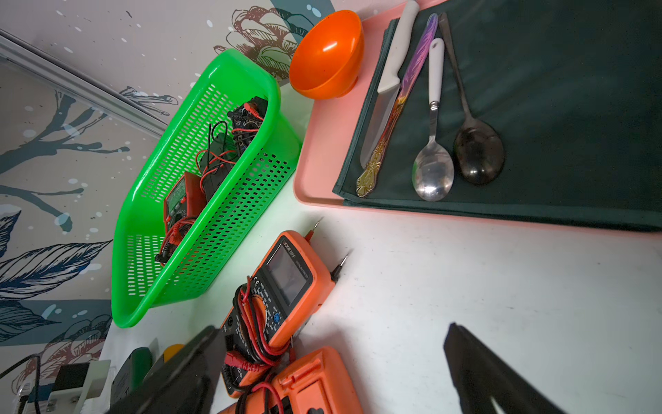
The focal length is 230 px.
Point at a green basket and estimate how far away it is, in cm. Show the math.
Location: (221, 230)
Edge pixels: (113, 316), (275, 83)
Span in pixels = √((275 − 113)² + (316 − 83)²) = 284 px
Real span ≈ 36.8 cm
Depth = focal length × real span ÷ span in pixels = 230 × 36.8 ÷ 284 = 29.8 cm
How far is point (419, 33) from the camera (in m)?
0.29
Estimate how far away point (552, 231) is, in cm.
17.4
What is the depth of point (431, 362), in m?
0.19
